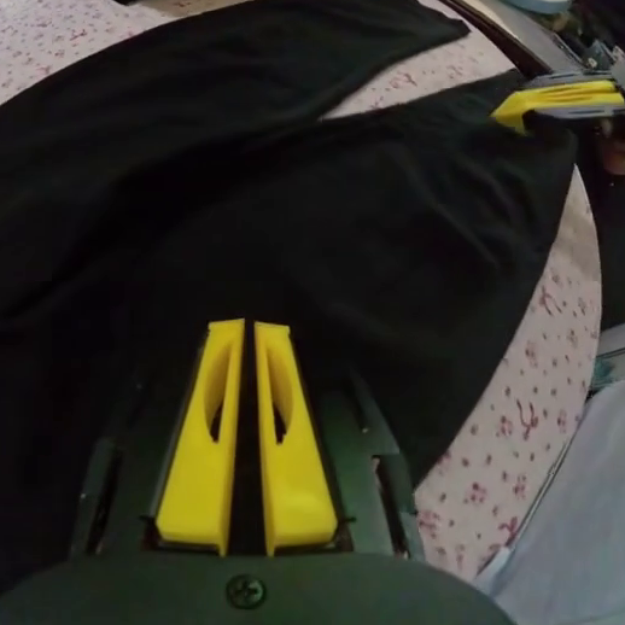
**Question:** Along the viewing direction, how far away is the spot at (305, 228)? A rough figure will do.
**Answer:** The depth of the spot at (305, 228) is 221 mm.

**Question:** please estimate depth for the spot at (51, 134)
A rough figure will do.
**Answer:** In this image, the depth of the spot at (51, 134) is roughly 202 mm.

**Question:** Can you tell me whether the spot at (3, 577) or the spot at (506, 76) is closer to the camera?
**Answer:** In the comparison between the spot at (3, 577) and the spot at (506, 76), the closer to the camera is the spot at (3, 577).

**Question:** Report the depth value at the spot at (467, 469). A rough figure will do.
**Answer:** The camera sees the spot at (467, 469) at a depth of 205 mm.

